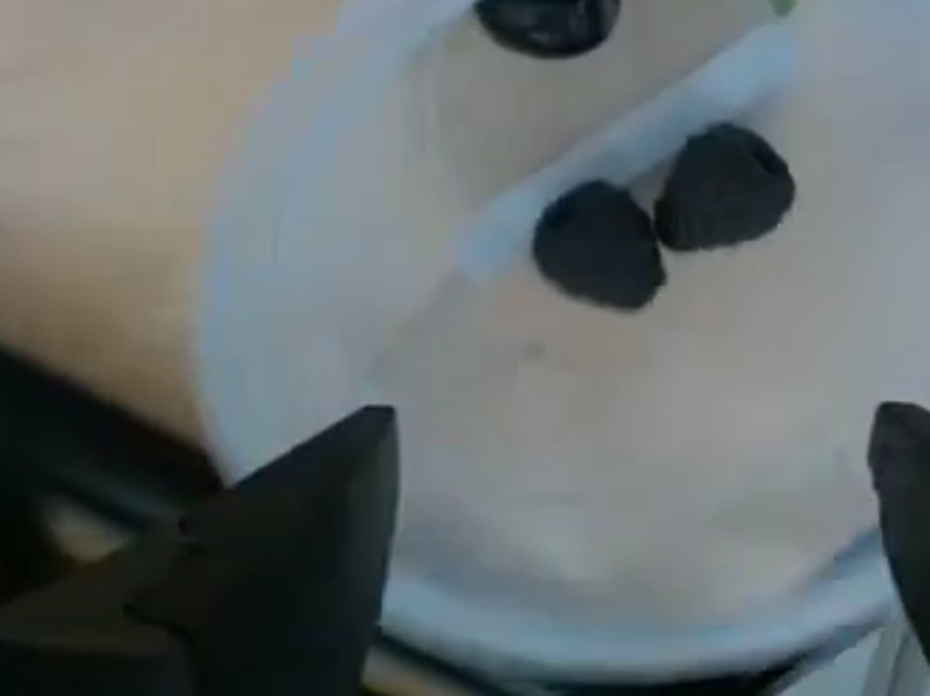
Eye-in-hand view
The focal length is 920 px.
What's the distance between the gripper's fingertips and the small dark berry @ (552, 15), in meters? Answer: Roughly 0.081m.
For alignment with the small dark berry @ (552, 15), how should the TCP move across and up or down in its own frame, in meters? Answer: Left by 0.006m, up by 0.045m.
